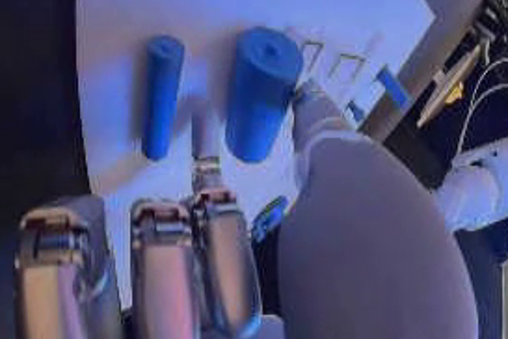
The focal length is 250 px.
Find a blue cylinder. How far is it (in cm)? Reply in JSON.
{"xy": [164, 54], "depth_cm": 8.5}
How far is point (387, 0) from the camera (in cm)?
18.1
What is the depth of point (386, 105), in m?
0.431
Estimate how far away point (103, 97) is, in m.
0.093
